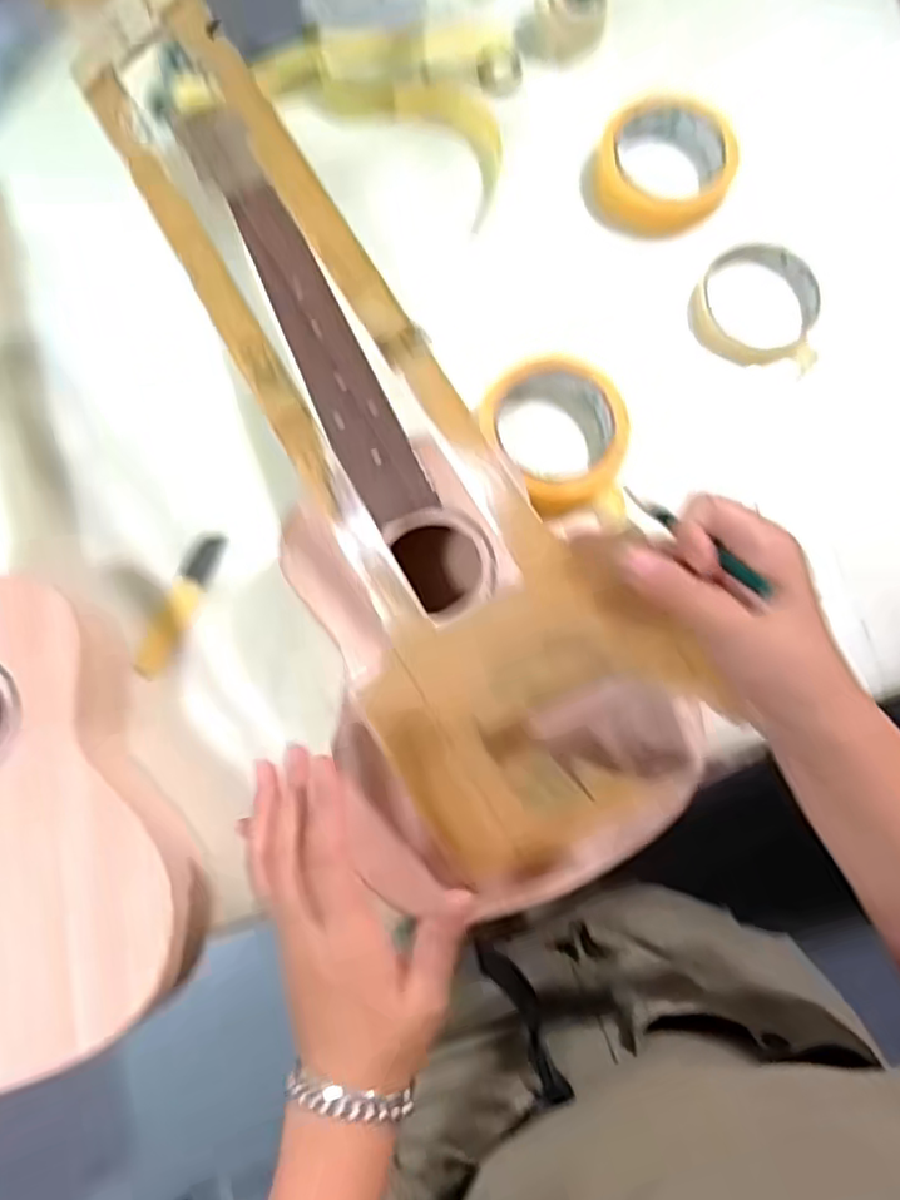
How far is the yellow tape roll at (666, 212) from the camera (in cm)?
56.0
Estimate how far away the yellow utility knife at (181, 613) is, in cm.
51.0
